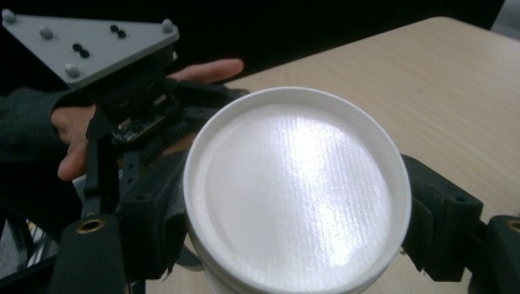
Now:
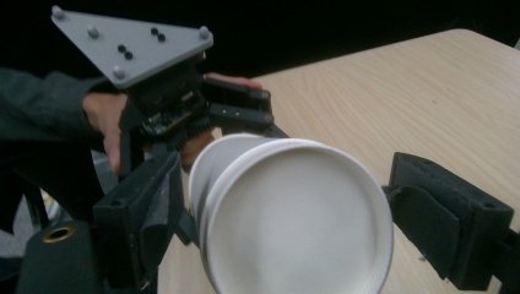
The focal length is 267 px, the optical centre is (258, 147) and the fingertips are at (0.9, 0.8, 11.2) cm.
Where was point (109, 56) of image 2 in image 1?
[63, 56]
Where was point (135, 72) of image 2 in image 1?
[91, 70]
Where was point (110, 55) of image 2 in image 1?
[65, 55]
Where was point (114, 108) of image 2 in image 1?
[82, 119]
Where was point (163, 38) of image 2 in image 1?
[123, 35]
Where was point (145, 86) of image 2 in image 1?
[106, 86]
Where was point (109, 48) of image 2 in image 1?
[64, 47]
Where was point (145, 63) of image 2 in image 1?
[103, 60]
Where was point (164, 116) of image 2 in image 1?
[136, 123]
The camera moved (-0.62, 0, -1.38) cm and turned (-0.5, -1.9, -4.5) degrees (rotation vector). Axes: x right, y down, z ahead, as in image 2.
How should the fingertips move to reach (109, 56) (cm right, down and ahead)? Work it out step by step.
In image 1: (63, 56)
Lens distortion: small
Corrected for the turn = (63, 56) rotated by (0.5, 1.9, 4.5) degrees = (83, 41)
Parallax in x = 83 - 109 = -26 px
Pixels from centre = 83 - 258 = -175 px
Depth = (focal length * move right - pixels from centre * move ahead) / parallax = (267 * (-0.62) - (-175) * (-1.38)) / (-26) = (-165.54 - 241.5) / (-26) = -407.04 / (-26) = 15.7 cm
Right of the camera = (x - centre x) * depth / focal length = (109 - 258) * 15.7 / 267 = -8.8 cm
Down from the camera = (y - centre y) * depth / focal length = (56 - 147) * 15.7 / 267 = -5.4 cm
From the fingertips = (right, down, depth) - fingertips = (-8.8, -5.4, 15.7) - (0.9, 0.8, 11.2) = (-9.7, -6.2, 4.5) cm
Between the fingers? no
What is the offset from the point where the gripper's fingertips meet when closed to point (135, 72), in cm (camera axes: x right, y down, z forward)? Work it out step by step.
In image 1: (91, 70)
Lens distortion: small
Corrected for the turn = (91, 70) rotated by (0.5, 1.9, 4.5) degrees = (109, 57)
Parallax in x = 109 - 135 = -26 px
Pixels from centre = 109 - 258 = -149 px
Depth = (focal length * move right - pixels from centre * move ahead) / parallax = (267 * (-0.62) - (-149) * (-1.38)) / (-26) = (-165.54 - 205.62) / (-26) = -371.16 / (-26) = 14.3 cm
Right of the camera = (x - centre x) * depth / focal length = (135 - 258) * 14.3 / 267 = -6.6 cm
Down from the camera = (y - centre y) * depth / focal length = (72 - 147) * 14.3 / 267 = -4.0 cm
From the fingertips = (right, down, depth) - fingertips = (-6.6, -4.0, 14.3) - (0.9, 0.8, 11.2) = (-7.5, -4.8, 3.1) cm
Between the fingers? no
